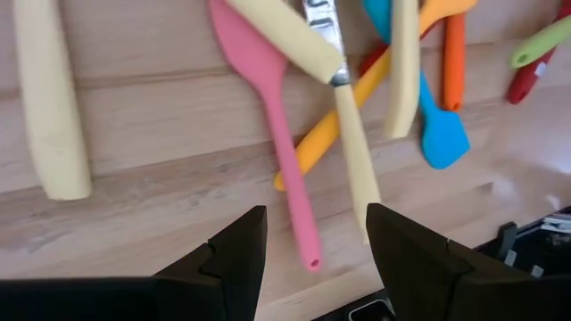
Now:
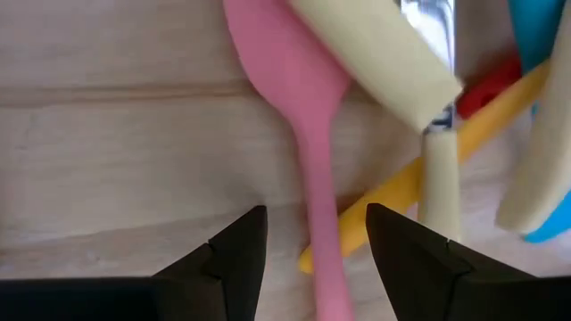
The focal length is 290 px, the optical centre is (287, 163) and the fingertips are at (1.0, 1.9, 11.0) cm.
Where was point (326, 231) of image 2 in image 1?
[288, 161]
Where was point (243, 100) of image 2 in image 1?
[229, 77]
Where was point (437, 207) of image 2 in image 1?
[350, 137]
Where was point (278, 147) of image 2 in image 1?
[252, 106]
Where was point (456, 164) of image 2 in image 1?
[355, 106]
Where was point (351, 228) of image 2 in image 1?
[304, 157]
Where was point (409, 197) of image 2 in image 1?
[332, 133]
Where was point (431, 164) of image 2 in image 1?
[339, 107]
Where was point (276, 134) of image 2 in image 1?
[250, 97]
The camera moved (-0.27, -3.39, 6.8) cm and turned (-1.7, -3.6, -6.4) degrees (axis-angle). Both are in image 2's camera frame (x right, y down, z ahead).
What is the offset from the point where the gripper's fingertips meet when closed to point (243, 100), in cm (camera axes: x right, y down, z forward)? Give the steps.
Match in image 1: (229, 77)
Lens distortion: small
Corrected for the turn = (229, 77) rotated by (1.7, 3.6, 6.4) degrees = (258, 63)
Disparity in y = 63 - 100 = -37 px
Pixels from centre = 63 - 163 = -100 px
Depth = (focal length * move down - pixels from centre * move ahead) / disparity = (290 * (-3.39) - (-100) * 6.8) / (-37) = (-983.1 - (-680)) / (-37) = -303.1 / (-37) = 8.2 cm
Right of the camera = (x - centre x) * depth / focal length = (243 - 287) * 8.2 / 290 = -1.2 cm
Down from the camera = (y - centre y) * depth / focal length = (100 - 163) * 8.2 / 290 = -1.8 cm
From the fingertips = (right, down, depth) - fingertips = (-1.2, -1.8, 8.2) - (1.0, 1.9, 11.0) = (-2.2, -3.7, -2.8) cm
Between the fingers? no
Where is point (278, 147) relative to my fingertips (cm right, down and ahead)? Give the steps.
Match in image 1: (252, 106)
Lens distortion: small
Corrected for the turn = (252, 106) rotated by (1.7, 3.6, 6.4) degrees = (277, 95)
Disparity in y = 95 - 147 = -52 px
Pixels from centre = 95 - 163 = -68 px
Depth = (focal length * move down - pixels from centre * move ahead) / disparity = (290 * (-3.39) - (-68) * 6.8) / (-52) = (-983.1 - (-462.4)) / (-52) = -520.7 / (-52) = 10.0 cm
Right of the camera = (x - centre x) * depth / focal length = (278 - 287) * 10.0 / 290 = -0.3 cm
Down from the camera = (y - centre y) * depth / focal length = (147 - 163) * 10.0 / 290 = -0.6 cm
From the fingertips = (right, down, depth) - fingertips = (-0.3, -0.6, 10.0) - (1.0, 1.9, 11.0) = (-1.3, -2.5, -1.0) cm
Between the fingers? no
